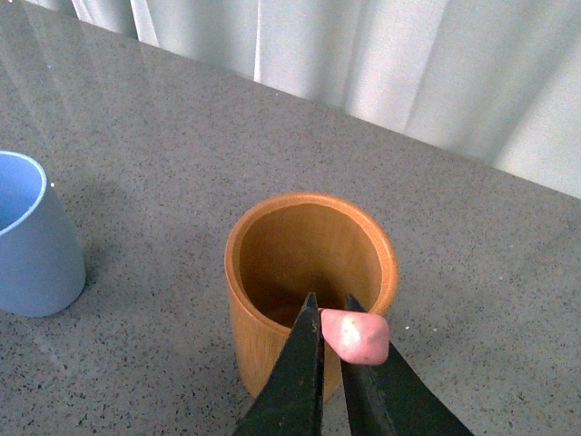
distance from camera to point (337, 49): 44 centimeters.
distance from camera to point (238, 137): 42 centimeters.
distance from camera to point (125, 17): 54 centimeters.
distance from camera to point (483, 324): 29 centimeters.
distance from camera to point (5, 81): 45 centimeters.
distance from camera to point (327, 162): 40 centimeters.
